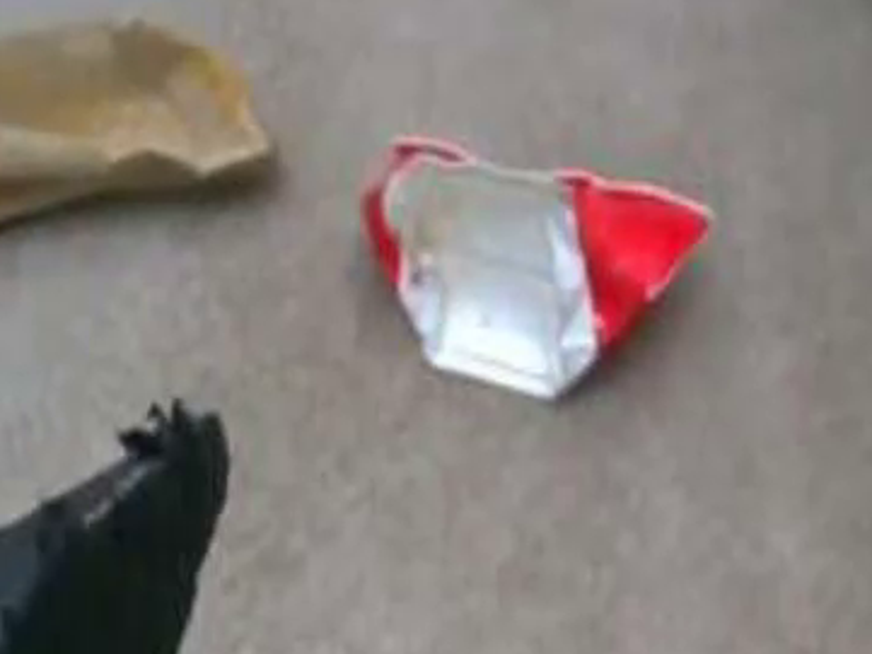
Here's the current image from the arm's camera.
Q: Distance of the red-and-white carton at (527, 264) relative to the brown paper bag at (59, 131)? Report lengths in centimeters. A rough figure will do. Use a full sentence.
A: distance from the brown paper bag at (59, 131) to the red-and-white carton at (527, 264) is roughly 23 cm
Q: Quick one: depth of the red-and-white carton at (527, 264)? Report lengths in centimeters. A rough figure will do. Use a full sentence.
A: The camera sees the red-and-white carton at (527, 264) at a depth of 50 cm.
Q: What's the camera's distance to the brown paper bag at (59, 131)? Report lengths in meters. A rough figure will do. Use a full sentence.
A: The estimated depth of the brown paper bag at (59, 131) from the camera is 0.55 m.
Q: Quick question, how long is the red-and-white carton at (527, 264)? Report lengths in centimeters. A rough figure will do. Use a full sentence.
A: The real-world length of the red-and-white carton at (527, 264) comes to approximately 14 cm.
